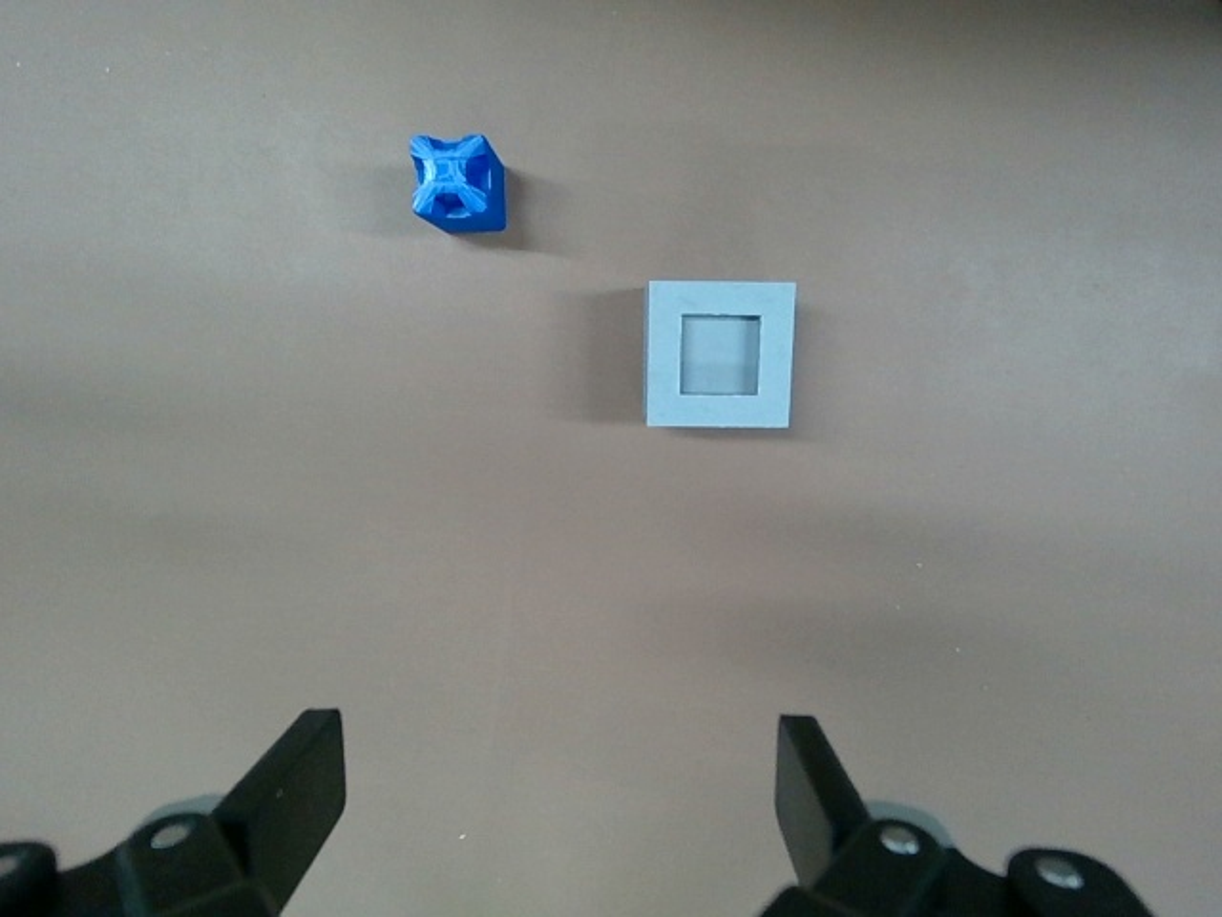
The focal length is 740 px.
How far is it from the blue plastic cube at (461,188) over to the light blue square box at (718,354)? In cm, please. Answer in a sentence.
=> Measured in 3D, the distance from the blue plastic cube at (461,188) to the light blue square box at (718,354) is 18.3cm.
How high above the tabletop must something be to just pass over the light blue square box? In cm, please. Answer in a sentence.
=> Measured up from the tabletop, the highest point of the light blue square box is at 8.1cm.
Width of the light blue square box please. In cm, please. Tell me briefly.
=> The light blue square box measures 9.0cm across.
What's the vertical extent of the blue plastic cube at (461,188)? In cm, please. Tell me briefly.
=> The blue plastic cube at (461,188) rises 8.6cm from the tabletop.
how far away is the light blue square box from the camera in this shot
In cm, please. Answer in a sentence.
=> The distance from the camera to the light blue square box is 46.0cm.
